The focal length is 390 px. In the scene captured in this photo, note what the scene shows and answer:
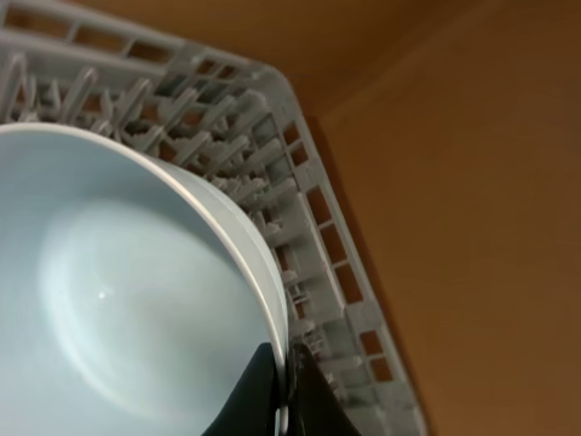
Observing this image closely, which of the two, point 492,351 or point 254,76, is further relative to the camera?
point 492,351

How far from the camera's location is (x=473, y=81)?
0.568 m

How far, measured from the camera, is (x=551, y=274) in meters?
0.515

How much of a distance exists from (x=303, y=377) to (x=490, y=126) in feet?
1.907

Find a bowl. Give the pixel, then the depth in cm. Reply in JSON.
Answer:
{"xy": [79, 291], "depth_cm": 13.7}

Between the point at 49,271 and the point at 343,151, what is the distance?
615 millimetres

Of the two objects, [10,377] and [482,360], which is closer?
[10,377]

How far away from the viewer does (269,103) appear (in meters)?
0.532

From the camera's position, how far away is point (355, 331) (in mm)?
474

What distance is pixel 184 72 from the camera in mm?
445

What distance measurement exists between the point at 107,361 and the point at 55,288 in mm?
32

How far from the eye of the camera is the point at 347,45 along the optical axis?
562 millimetres

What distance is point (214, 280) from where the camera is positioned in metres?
0.133

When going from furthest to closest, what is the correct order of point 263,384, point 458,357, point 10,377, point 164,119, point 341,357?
1. point 458,357
2. point 341,357
3. point 164,119
4. point 10,377
5. point 263,384

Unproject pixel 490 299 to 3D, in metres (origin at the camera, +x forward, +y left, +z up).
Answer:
(0.563, -0.285, -0.116)

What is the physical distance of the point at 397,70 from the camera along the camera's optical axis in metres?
0.637

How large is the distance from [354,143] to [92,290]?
1.984 feet

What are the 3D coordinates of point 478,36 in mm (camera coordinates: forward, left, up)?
(560, -267, 257)
